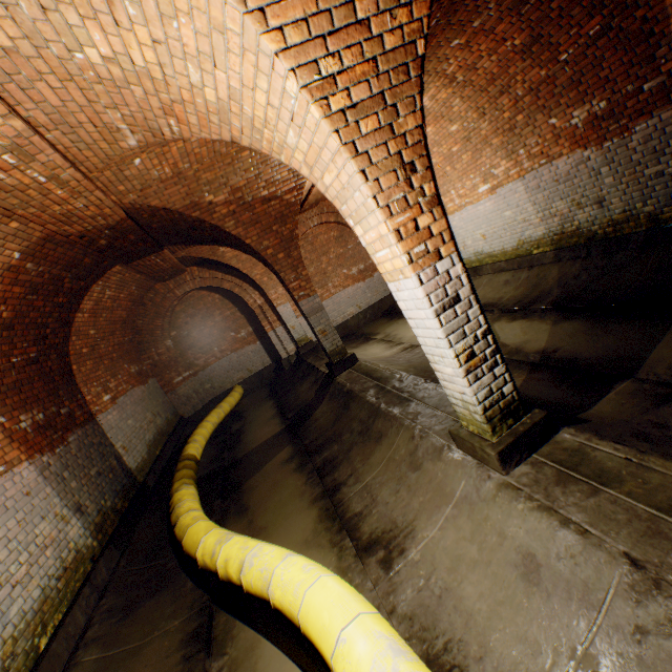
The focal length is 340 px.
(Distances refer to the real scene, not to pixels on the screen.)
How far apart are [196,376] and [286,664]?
33.9ft

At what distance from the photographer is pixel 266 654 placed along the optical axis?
115 inches

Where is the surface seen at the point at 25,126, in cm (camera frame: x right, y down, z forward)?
(-245, -165, 265)

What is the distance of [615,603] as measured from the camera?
178cm

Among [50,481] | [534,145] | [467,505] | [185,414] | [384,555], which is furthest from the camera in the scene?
[185,414]

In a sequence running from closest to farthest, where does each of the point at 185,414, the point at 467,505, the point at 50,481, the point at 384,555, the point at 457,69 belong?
the point at 467,505, the point at 384,555, the point at 50,481, the point at 457,69, the point at 185,414

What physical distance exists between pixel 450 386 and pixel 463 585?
1.47m

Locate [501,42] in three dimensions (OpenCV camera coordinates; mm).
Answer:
(2515, -4463, 5109)

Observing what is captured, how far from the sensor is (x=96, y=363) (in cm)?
747

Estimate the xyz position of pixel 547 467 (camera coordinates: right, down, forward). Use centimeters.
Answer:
(166, 103, 263)

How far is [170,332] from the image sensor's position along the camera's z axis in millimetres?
11609

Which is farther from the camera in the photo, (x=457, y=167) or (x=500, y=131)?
(x=457, y=167)

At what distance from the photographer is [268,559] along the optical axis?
290 cm

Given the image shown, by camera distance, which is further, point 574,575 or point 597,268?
point 597,268

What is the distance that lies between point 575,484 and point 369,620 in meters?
1.68

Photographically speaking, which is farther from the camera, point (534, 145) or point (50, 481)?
point (534, 145)

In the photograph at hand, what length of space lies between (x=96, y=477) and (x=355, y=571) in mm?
4768

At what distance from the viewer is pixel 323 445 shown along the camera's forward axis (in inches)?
220

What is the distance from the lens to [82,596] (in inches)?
156

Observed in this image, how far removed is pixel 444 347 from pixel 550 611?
1.74m

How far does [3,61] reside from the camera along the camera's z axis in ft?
7.20

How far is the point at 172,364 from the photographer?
441 inches

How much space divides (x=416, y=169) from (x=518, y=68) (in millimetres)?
4929
